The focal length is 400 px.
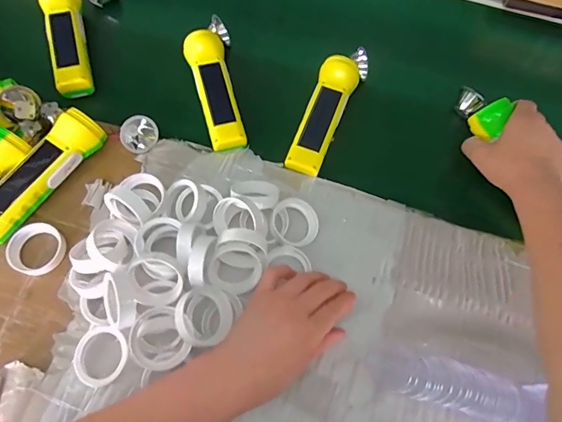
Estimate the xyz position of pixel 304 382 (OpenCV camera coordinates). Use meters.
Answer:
(0.023, 0.168, 0.390)

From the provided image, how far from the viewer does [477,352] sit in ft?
1.308

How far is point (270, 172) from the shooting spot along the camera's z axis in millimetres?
472

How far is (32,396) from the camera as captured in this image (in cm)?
37.0

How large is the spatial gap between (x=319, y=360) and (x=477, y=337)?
0.545 ft

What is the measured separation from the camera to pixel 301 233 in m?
0.445

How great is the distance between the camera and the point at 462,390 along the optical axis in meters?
0.371

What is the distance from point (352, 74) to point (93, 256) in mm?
356

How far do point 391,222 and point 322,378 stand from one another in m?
0.183

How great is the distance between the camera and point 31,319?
403mm

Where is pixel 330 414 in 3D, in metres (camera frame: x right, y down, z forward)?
(0.048, 0.194, 0.382)

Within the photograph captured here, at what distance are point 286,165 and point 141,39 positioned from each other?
51.5 centimetres

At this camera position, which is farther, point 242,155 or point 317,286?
point 242,155

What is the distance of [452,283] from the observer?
42.7 centimetres

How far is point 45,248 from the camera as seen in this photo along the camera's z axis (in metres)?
0.433

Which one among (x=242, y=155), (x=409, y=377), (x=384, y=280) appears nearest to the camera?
(x=409, y=377)

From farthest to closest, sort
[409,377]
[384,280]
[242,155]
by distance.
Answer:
[242,155] > [384,280] > [409,377]

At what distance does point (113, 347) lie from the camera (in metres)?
0.387

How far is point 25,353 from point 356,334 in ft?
1.059

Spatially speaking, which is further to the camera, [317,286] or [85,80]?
[85,80]

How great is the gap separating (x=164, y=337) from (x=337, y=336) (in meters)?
0.175

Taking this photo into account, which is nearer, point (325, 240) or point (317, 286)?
point (317, 286)

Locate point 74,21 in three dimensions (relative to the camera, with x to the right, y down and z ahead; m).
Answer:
(-0.264, -0.242, 0.513)
